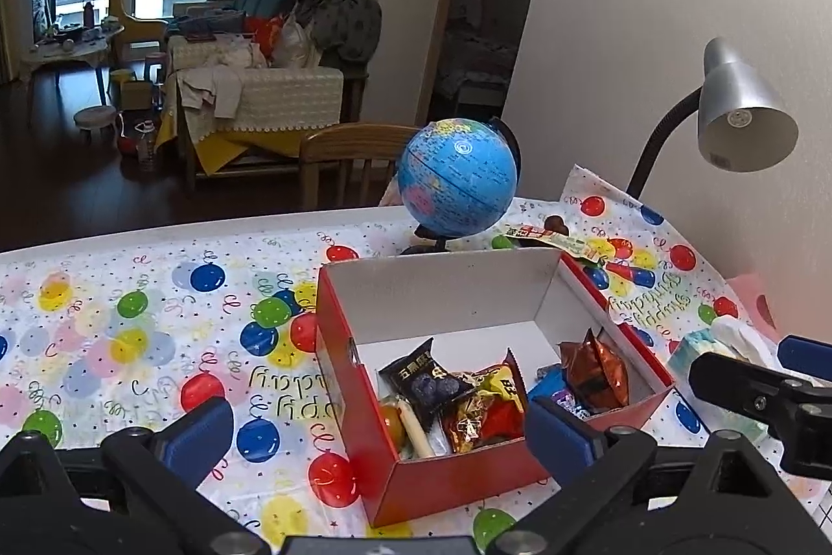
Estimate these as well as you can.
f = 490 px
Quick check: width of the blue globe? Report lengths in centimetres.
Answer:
Around 13.3 cm across.
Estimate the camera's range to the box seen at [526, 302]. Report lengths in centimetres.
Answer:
Somewhere near 56.3 cm.
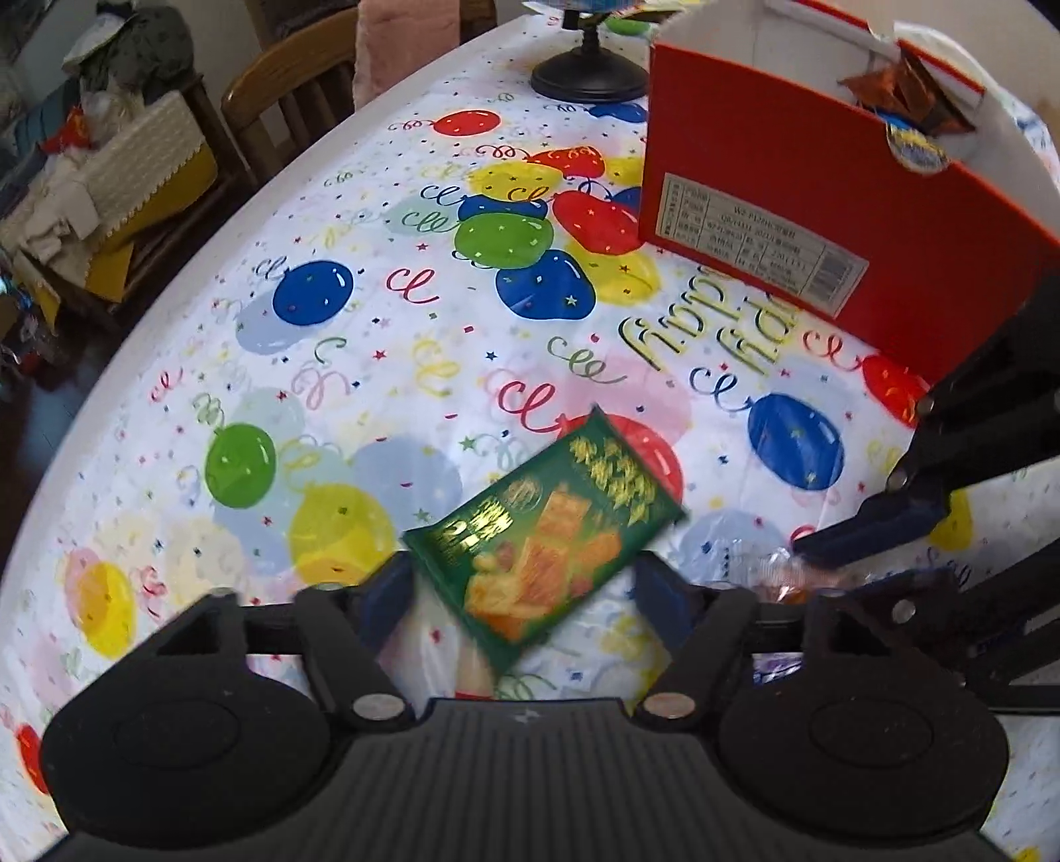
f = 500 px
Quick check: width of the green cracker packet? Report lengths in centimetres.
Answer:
Around 4.8 cm across.
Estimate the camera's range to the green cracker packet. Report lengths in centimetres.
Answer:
Somewhere near 15.3 cm.
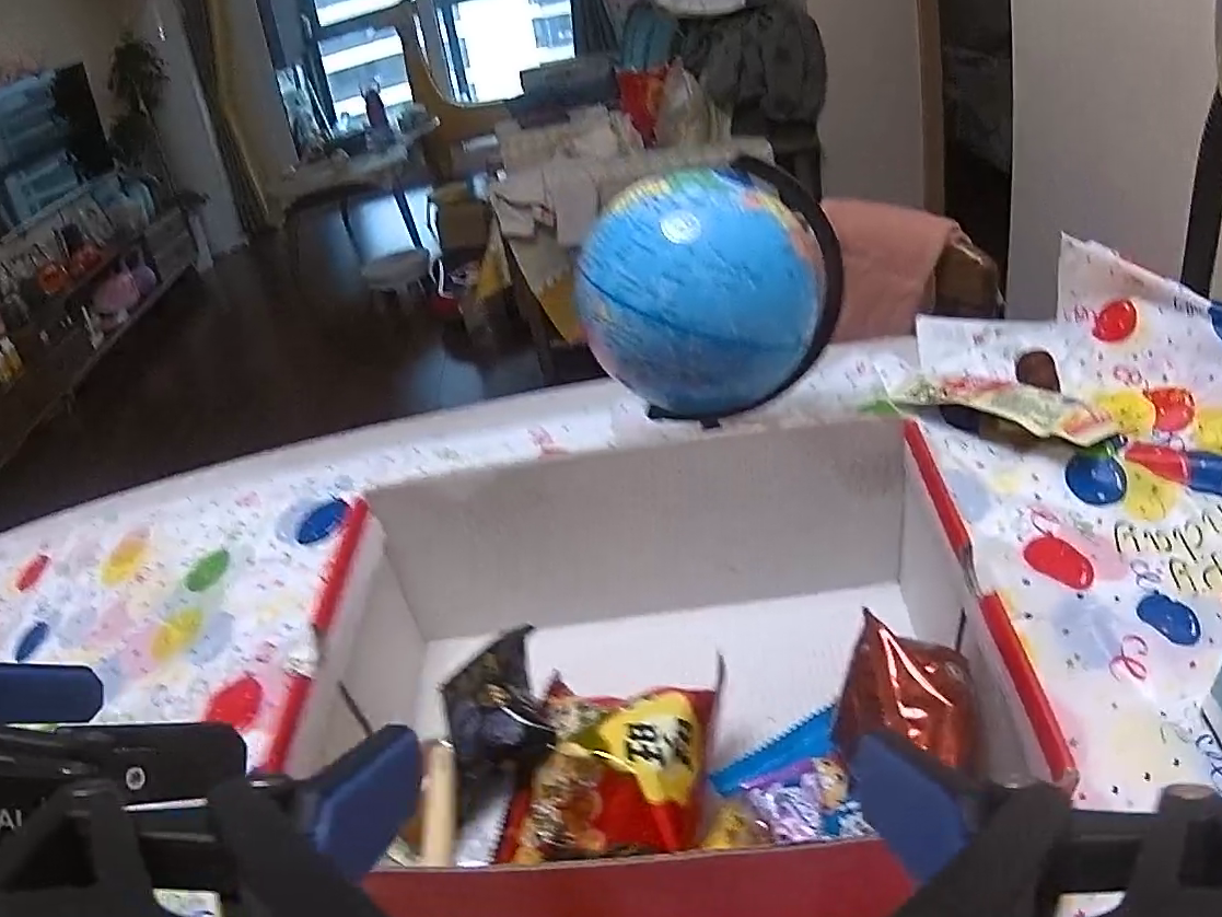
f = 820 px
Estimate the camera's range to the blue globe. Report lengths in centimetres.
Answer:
Somewhere near 38.7 cm.
